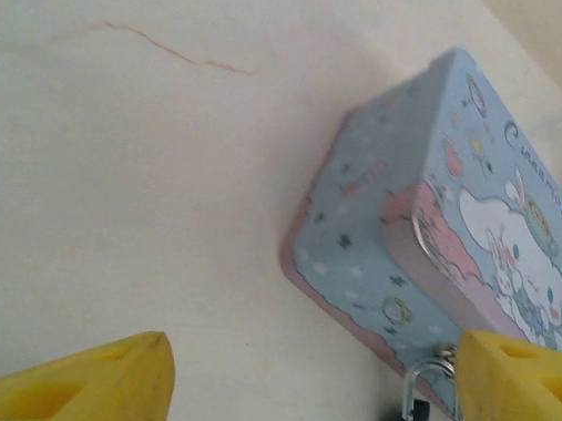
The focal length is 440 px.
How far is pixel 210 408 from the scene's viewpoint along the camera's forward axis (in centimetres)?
16.3

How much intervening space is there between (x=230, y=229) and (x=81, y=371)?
0.373 feet

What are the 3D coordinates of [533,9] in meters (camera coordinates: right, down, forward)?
(0.331, -0.264, 0.538)

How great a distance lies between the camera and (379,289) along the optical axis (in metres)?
0.176

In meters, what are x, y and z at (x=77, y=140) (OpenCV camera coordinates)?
(-0.072, -0.025, 0.157)

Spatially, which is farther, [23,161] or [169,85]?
[169,85]

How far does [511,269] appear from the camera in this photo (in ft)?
0.602

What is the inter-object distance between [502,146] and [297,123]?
105 millimetres

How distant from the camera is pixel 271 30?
0.780 ft

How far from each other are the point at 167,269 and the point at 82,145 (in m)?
0.054

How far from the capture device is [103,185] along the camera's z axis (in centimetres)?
15.9

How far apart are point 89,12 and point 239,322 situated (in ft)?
0.449

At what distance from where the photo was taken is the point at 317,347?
20.2 centimetres

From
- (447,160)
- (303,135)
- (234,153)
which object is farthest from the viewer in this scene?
(303,135)

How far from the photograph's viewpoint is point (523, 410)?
0.214 feet

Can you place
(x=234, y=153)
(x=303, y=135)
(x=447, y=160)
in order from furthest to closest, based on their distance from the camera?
(x=303, y=135) > (x=234, y=153) > (x=447, y=160)

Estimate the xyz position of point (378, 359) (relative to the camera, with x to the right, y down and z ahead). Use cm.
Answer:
(5.0, 7.7, 22.5)

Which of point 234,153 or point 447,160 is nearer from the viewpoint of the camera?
point 447,160

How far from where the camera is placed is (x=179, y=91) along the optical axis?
0.189m

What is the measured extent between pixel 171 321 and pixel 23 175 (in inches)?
2.74

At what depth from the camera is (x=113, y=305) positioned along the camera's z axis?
0.151 metres

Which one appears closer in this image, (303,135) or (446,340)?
(446,340)

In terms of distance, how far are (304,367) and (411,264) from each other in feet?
0.244
